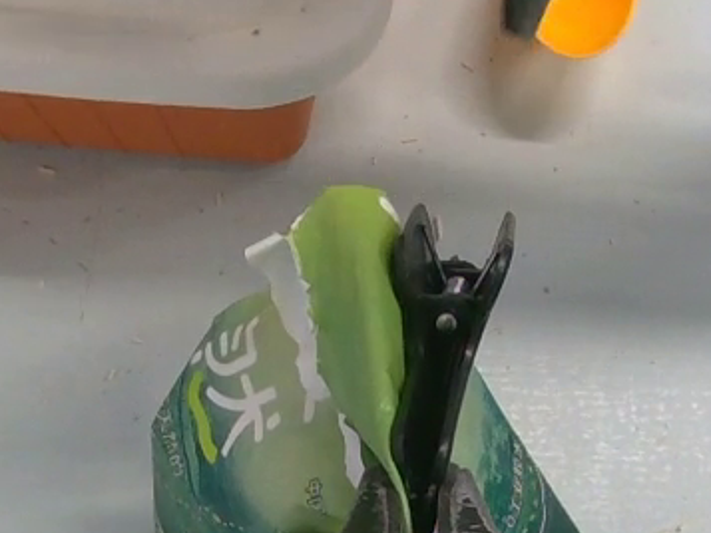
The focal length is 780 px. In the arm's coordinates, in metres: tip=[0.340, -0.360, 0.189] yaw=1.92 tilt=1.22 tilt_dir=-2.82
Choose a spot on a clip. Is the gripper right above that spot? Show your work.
Clip: pixel (437, 323)
Where the gripper would land: (423, 470)
Offset right in the image ≈ 0.002 m
Offset up in the image ≈ 0.027 m
Image right, in the arm's axes = (cos(yaw), sin(yaw)) = (cos(1.92), sin(1.92)) = (-0.342, 0.940)
Image up, in the arm's axes = (-sin(yaw), cos(yaw)) = (-0.940, -0.342)
Move = offset right × image right + offset up × image up = 0.002 × (-0.342, 0.940) + 0.027 × (-0.940, -0.342) = (-0.026, -0.007) m
Target = tip + move = (0.340, -0.360) + (-0.026, -0.007) = (0.314, -0.367) m
Length of the move = √((-0.026)² + (-0.007)²) = 0.027 m
Lined up (within 0.02 m)? 0.027 ≥ 0.02, so no
